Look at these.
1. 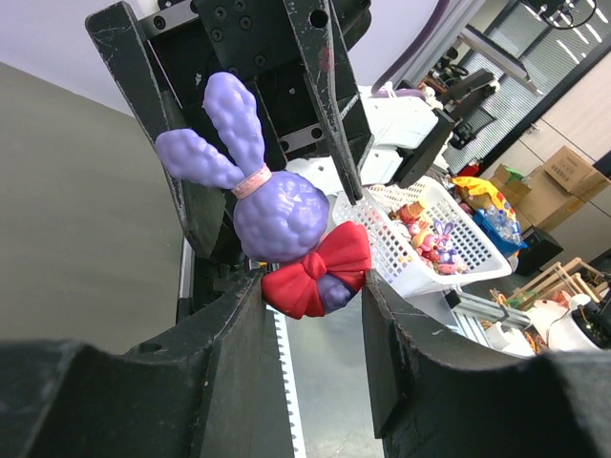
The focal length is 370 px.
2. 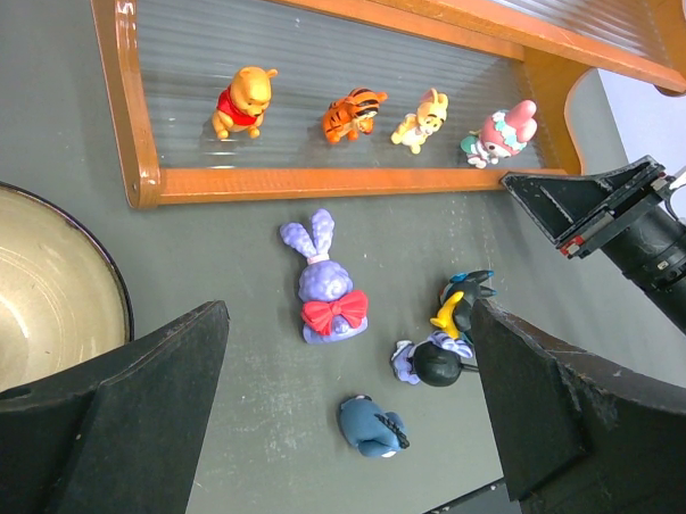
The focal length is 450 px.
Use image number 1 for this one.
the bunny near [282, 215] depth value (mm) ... 124
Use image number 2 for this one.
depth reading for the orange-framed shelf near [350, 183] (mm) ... 330
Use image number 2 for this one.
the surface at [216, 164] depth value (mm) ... 299
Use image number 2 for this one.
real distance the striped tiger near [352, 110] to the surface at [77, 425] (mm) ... 276
